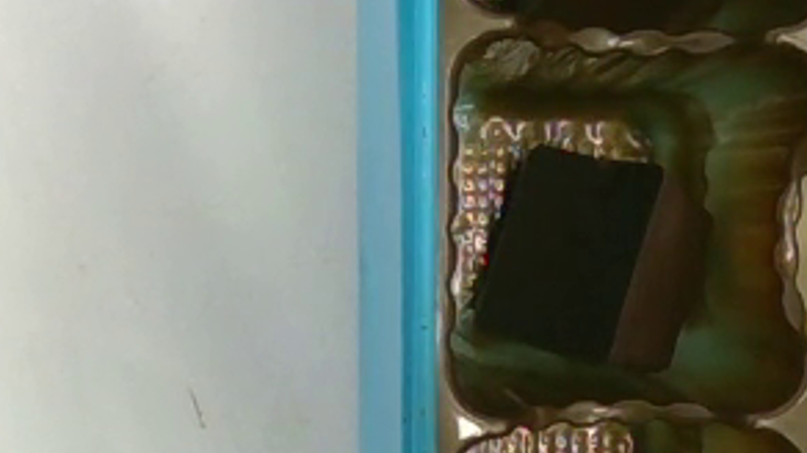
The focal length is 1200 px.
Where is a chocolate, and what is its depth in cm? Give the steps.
Pixel: (598, 238)
Edge pixels: (494, 229), (697, 284)
Span in the image = √((697 - 494)² + (284 - 229)²) = 210 px
Real span ≈ 3.6 cm
Distance = focal length × real span / span in the image = 1200 × 3.6 / 210 = 20.6 cm
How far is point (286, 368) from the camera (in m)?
0.227
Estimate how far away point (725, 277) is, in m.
0.204
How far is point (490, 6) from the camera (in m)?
0.188
